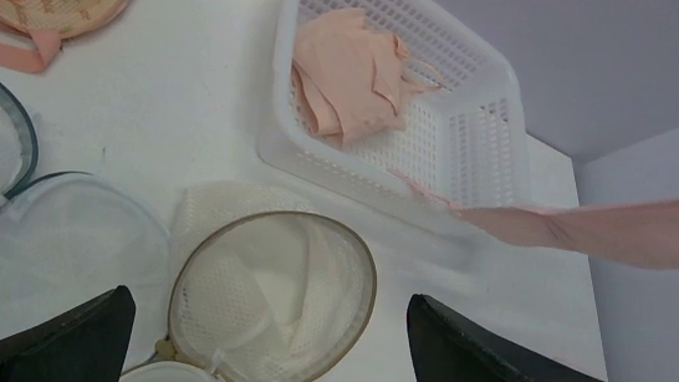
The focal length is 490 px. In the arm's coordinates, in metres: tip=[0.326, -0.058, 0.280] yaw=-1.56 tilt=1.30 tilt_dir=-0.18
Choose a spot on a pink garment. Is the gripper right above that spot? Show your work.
Pink garment: pixel (355, 86)
Where the gripper would land: (83, 372)
Offset right in the image ≈ 0.219 m
Offset up in the image ≈ 0.311 m
Image right, in the arm's axes = (cos(yaw), sin(yaw)) = (cos(-1.56), sin(-1.56)) = (0.011, -1.000)
Image up, in the arm's axes = (-sin(yaw), cos(yaw)) = (1.000, 0.011)
Move = offset right × image right + offset up × image up = 0.219 × (0.011, -1.000) + 0.311 × (1.000, 0.011) = (0.313, -0.216) m
New position = tip + move = (0.326, -0.058) + (0.313, -0.216) = (0.639, -0.274) m
Distance to move = √(0.313² + (-0.216)²) = 0.380 m
Lined up (within 0.02 m)? 0.380 ≥ 0.02, so no
